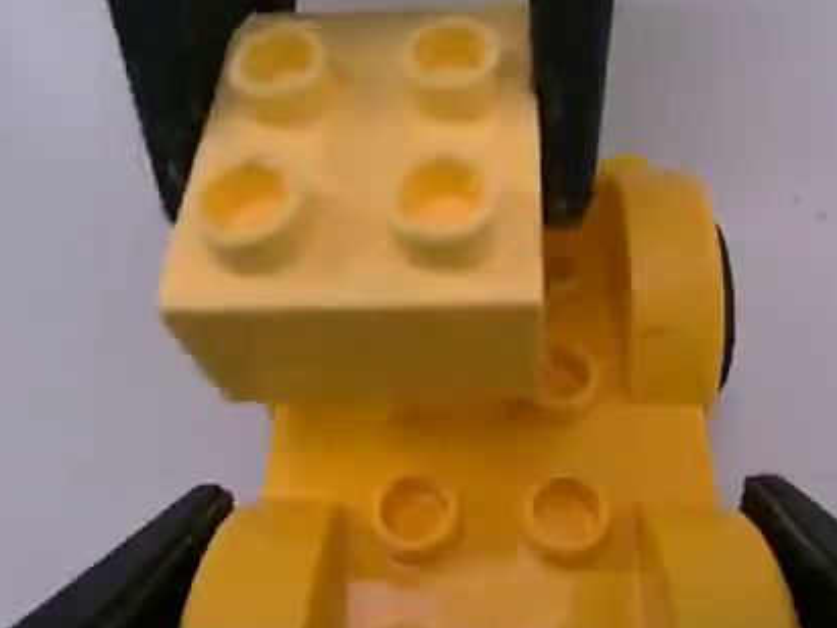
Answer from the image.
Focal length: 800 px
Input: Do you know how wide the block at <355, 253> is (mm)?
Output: Close to 32 mm.
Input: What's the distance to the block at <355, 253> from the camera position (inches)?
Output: 2.7 in.
